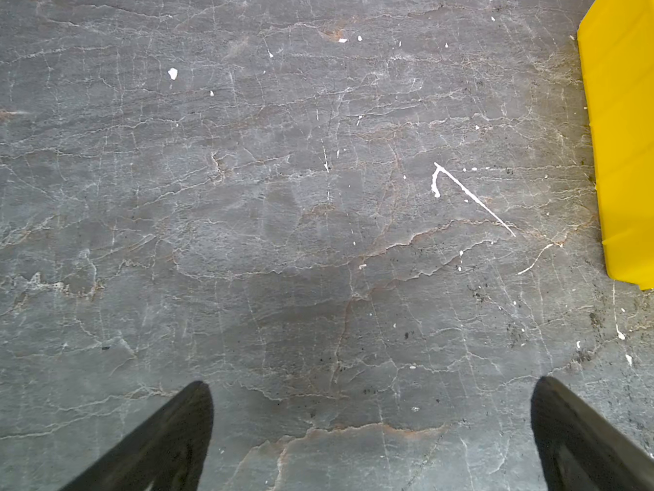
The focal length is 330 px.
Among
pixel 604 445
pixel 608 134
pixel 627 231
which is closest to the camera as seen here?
pixel 604 445

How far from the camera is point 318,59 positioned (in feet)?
0.822

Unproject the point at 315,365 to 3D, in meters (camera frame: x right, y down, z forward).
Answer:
(-0.004, 0.059, 0.183)

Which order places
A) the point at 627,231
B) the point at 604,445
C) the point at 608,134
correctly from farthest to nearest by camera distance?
the point at 608,134 → the point at 627,231 → the point at 604,445

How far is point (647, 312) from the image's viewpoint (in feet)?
0.584

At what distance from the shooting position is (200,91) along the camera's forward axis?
0.802ft

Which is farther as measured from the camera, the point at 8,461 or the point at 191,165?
the point at 191,165

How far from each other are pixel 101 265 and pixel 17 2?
9.05 inches

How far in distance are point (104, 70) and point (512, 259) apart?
1.013ft

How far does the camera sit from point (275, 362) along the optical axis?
0.606 ft

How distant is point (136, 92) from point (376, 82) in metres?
0.171

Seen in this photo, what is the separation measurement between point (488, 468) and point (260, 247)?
16.3cm

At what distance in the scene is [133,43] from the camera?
0.262m

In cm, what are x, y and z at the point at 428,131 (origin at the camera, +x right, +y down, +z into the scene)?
(7.4, -7.8, 22.6)

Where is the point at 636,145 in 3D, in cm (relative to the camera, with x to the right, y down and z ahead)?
(18.5, -5.5, 16.8)

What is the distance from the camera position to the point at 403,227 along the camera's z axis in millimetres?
204

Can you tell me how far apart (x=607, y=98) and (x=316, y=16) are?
0.756ft

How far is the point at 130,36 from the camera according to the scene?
0.264 metres

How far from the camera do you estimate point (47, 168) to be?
0.751ft

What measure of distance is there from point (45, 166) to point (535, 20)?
388 mm

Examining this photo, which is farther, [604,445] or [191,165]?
[191,165]

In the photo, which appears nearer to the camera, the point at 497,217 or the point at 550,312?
the point at 550,312

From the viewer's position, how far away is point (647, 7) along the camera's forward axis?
0.166 m
